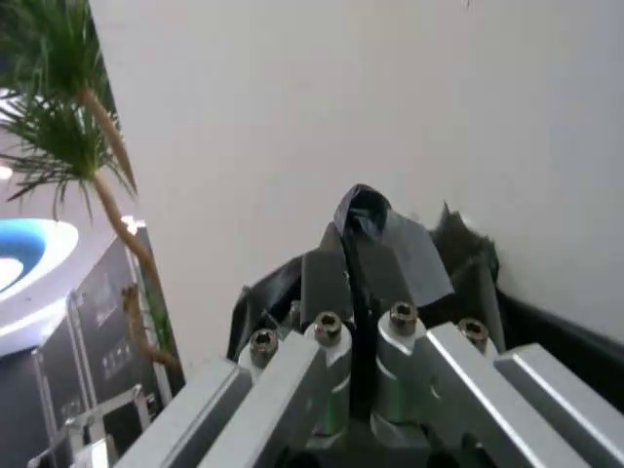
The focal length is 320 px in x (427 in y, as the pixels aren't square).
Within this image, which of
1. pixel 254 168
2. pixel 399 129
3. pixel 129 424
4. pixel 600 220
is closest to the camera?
pixel 600 220

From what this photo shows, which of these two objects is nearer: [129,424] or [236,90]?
[236,90]

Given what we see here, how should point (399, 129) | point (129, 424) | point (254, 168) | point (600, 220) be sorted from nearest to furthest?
point (600, 220), point (399, 129), point (254, 168), point (129, 424)

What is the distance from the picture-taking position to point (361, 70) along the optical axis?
1.847 ft

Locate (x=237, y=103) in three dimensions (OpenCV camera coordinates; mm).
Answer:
(-162, -231, 731)

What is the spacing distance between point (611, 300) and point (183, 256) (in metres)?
0.860

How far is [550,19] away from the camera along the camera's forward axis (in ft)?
1.348

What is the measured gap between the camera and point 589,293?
15.76 inches

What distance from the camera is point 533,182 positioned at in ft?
1.405

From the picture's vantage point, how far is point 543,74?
16.43 inches

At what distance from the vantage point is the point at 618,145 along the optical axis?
1.246 ft

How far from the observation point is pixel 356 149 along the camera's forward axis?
0.575 metres

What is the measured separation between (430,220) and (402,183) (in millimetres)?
66

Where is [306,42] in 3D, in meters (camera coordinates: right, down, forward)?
(-0.002, -0.289, 0.622)

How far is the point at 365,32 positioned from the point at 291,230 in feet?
1.027

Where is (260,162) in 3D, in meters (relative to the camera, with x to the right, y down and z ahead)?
(-0.103, -0.125, 0.702)

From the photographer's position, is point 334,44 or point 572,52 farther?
point 334,44

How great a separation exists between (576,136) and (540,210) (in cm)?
7.9

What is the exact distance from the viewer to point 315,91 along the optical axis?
61.7cm

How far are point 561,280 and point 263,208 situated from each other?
529mm

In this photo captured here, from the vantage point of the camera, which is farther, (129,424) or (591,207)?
(129,424)

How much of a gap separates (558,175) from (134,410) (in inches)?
53.44

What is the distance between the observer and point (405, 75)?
1.707ft
